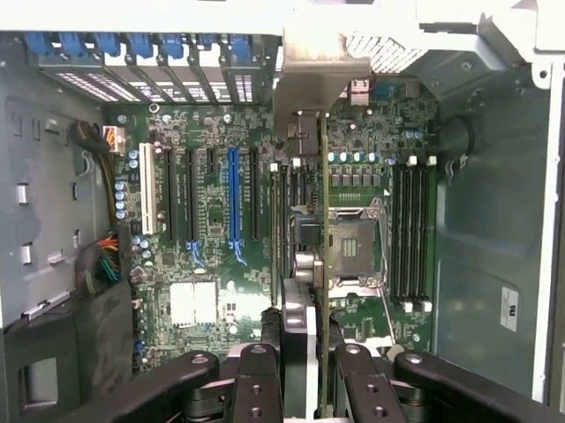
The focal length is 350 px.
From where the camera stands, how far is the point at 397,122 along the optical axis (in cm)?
34.6

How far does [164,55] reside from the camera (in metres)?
0.224

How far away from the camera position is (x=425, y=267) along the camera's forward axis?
359 millimetres

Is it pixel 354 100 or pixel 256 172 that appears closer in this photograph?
pixel 354 100

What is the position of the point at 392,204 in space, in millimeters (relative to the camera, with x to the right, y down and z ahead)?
(113, -11, 354)

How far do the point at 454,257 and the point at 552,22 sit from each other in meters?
0.199

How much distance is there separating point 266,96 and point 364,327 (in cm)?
25.2

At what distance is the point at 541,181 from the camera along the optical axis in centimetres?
21.2

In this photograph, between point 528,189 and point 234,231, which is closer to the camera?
point 528,189

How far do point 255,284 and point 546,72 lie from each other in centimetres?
28.1

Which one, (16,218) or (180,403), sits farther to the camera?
(16,218)

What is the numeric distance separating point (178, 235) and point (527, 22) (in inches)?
12.31

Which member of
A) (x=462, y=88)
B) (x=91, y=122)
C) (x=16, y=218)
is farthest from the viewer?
(x=91, y=122)

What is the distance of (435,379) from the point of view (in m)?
0.091

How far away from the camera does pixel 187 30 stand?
7.29 inches

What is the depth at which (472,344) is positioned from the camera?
0.296m

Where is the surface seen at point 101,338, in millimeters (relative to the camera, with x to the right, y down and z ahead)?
(-138, 95, 265)

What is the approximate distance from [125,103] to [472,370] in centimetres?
39.2

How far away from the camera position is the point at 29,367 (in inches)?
8.37

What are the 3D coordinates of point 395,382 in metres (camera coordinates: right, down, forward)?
(0.032, 0.047, 0.098)

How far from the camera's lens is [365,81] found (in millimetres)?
312

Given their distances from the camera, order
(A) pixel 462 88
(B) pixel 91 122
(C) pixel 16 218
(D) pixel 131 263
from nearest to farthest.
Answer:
(C) pixel 16 218 → (A) pixel 462 88 → (B) pixel 91 122 → (D) pixel 131 263

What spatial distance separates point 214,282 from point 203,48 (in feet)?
0.702
